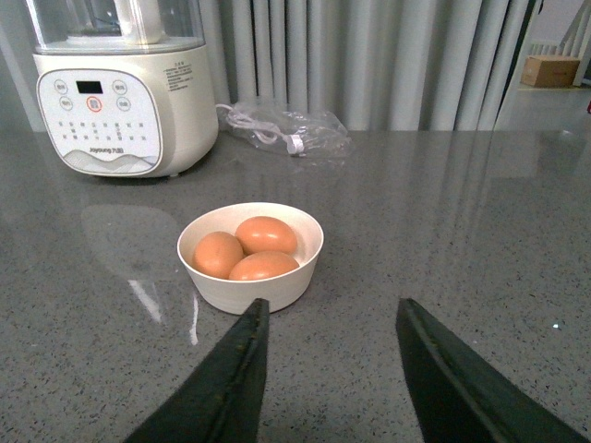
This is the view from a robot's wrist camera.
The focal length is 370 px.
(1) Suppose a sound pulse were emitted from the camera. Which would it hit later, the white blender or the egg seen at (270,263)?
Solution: The white blender.
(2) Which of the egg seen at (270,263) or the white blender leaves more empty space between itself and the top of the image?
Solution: The egg.
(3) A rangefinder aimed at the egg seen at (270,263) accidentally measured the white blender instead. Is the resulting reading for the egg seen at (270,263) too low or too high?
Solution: Too high.
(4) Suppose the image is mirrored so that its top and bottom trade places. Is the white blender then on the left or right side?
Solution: Left.
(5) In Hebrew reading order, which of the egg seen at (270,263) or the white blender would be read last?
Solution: The white blender.
